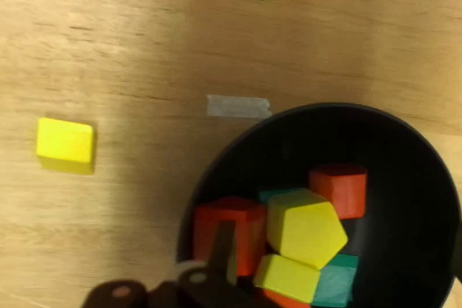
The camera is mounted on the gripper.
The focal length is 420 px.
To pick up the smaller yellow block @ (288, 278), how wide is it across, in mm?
19 mm
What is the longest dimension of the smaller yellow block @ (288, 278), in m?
0.033 m
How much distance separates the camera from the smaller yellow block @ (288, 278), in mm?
221 mm
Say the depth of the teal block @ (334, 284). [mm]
246 mm
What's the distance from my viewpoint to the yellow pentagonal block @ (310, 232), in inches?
8.8 in
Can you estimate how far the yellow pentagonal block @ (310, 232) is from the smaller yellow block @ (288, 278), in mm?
27 mm
